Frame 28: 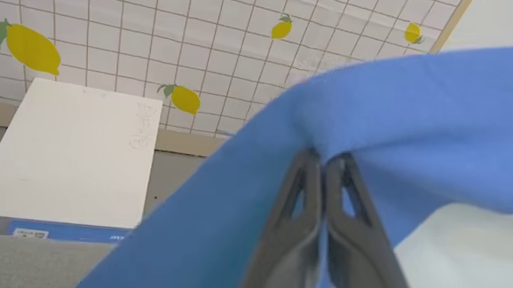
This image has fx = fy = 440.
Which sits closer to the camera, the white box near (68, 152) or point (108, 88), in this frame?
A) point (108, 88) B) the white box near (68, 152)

B) the white box near (68, 152)

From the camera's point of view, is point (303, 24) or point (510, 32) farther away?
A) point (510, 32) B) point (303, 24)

A) point (510, 32)

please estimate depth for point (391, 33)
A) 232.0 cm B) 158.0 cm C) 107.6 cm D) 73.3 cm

D) 73.3 cm

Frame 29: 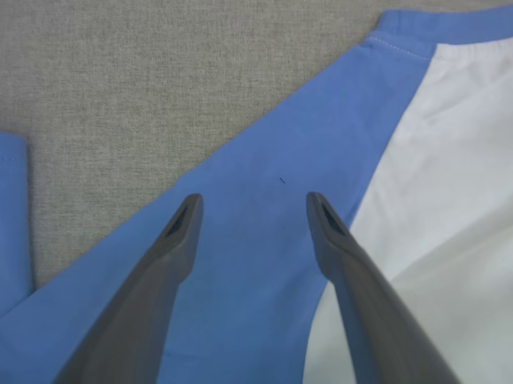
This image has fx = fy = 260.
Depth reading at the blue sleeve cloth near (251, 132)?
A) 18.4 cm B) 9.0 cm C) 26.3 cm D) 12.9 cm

D) 12.9 cm

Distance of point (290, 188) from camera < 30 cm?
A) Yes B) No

A) Yes

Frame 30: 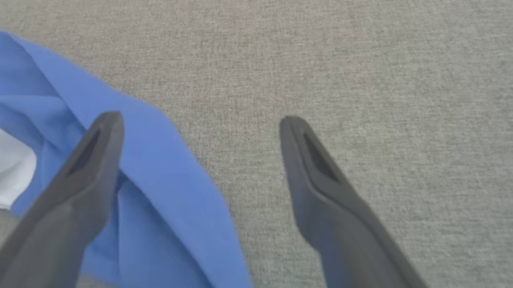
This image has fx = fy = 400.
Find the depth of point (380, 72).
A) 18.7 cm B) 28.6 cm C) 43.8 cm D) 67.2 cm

A) 18.7 cm

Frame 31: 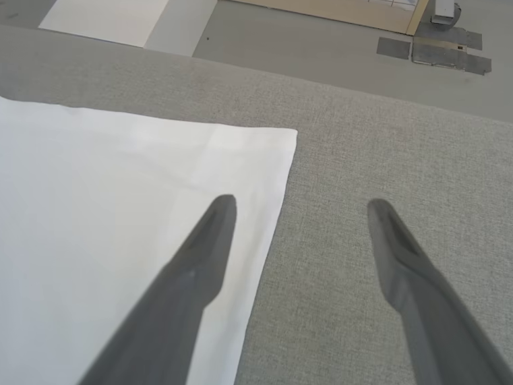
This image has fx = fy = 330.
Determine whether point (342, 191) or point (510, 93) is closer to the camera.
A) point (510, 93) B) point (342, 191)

B) point (342, 191)

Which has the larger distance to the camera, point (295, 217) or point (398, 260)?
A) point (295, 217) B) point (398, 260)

A) point (295, 217)

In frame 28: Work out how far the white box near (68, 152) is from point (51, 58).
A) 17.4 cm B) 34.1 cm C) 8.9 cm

A) 17.4 cm

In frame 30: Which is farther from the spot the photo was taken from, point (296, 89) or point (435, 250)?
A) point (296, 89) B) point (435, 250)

A) point (296, 89)

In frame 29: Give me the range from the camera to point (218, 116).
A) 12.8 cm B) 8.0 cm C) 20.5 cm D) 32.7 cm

A) 12.8 cm

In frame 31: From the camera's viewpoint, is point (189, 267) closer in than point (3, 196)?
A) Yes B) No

A) Yes

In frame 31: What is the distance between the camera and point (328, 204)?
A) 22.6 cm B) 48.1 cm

A) 22.6 cm

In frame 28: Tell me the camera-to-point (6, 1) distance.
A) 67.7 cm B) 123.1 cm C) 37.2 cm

A) 67.7 cm

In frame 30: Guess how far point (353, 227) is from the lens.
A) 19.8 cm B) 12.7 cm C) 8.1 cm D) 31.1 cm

C) 8.1 cm

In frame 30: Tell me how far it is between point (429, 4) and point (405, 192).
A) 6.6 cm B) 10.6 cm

B) 10.6 cm

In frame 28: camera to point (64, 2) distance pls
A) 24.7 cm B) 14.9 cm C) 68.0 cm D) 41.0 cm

C) 68.0 cm

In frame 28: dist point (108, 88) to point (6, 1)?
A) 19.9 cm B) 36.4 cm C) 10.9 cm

A) 19.9 cm

